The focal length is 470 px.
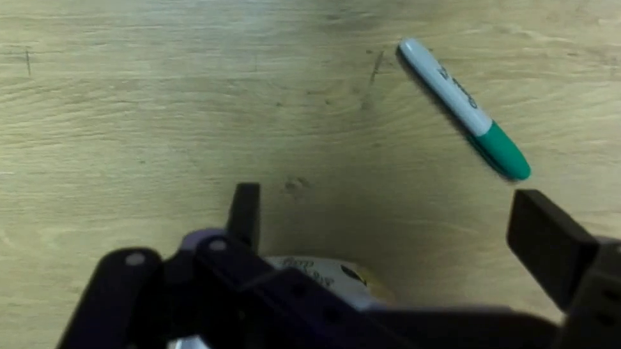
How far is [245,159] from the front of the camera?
33.6 cm

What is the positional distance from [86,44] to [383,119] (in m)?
0.210

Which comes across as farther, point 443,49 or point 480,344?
point 443,49

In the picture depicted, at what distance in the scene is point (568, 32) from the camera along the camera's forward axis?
33.9 centimetres

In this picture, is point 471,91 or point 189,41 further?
point 471,91

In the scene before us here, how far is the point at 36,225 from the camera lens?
0.332 metres

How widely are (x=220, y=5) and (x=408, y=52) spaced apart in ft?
0.423

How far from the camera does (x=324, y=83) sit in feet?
1.074

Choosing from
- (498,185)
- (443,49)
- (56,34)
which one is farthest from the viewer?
(498,185)

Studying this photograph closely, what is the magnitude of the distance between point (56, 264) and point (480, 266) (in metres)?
0.328

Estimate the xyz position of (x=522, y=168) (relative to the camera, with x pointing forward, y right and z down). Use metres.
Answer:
(0.356, 0.157, -0.005)

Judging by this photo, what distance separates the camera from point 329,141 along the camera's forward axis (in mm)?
340

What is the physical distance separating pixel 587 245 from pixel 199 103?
254 mm

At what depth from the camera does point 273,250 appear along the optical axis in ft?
1.180

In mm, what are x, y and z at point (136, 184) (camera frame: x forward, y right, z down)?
(333, -126, 7)

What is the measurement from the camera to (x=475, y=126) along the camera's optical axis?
0.335 metres

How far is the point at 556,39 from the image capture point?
34.0 cm

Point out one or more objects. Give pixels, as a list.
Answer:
- bowl [315, 272]
